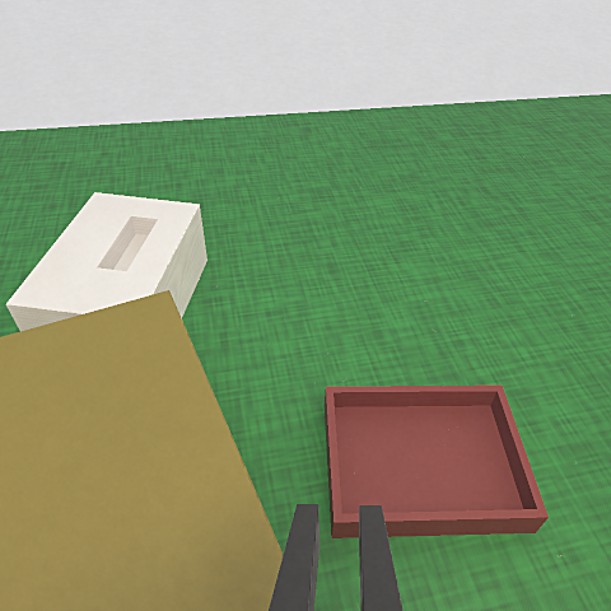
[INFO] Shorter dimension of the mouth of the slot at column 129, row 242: 2.1 centimeters
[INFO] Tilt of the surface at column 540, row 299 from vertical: 90°
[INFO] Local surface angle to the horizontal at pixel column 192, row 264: 90°
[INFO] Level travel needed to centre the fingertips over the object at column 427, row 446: 12.9 centimeters
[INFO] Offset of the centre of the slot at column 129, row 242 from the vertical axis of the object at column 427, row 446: 24.5 centimeters
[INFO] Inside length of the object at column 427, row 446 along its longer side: 10.8 centimeters
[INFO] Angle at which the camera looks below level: 45°
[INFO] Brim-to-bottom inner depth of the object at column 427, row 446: 1.7 centimeters
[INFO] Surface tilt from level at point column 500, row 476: 0°
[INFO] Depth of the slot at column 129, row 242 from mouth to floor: 1.7 centimeters
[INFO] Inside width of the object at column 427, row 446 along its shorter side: 7.9 centimeters
